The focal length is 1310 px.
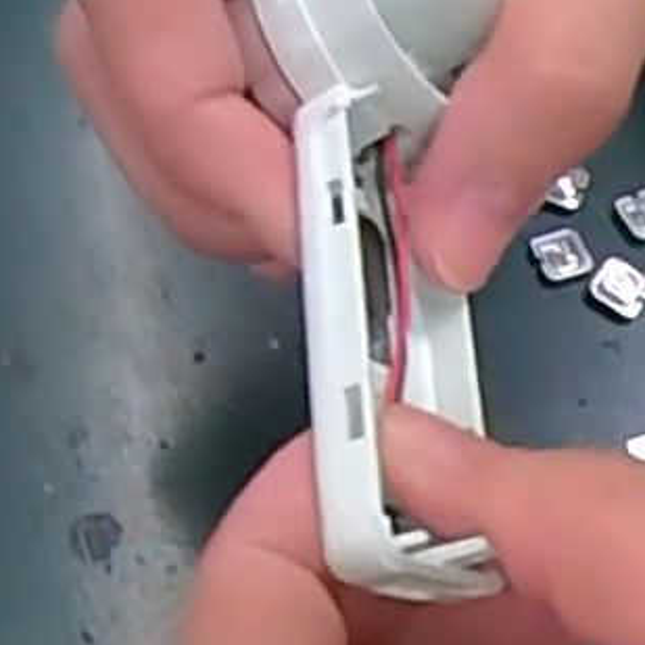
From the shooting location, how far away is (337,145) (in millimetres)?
152

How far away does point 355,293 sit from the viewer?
14.5 cm

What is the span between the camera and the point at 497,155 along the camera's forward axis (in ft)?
0.51

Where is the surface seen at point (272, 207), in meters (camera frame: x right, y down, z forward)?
(-0.006, -0.013, 0.153)

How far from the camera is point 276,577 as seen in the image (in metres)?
0.13

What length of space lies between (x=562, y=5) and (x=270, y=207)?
0.139ft

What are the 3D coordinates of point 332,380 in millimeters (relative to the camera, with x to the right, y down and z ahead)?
(1, 6, 143)

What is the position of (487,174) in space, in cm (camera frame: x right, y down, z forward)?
(2.0, -1.8, 15.6)

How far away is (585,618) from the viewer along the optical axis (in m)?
0.13

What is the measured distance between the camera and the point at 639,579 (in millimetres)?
128

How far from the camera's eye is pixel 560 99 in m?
0.15

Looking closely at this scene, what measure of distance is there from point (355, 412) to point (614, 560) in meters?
0.03

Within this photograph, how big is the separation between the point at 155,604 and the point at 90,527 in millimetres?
16

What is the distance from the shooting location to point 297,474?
14.3cm

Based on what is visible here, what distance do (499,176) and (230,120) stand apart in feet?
0.11

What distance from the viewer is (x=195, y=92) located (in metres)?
0.15
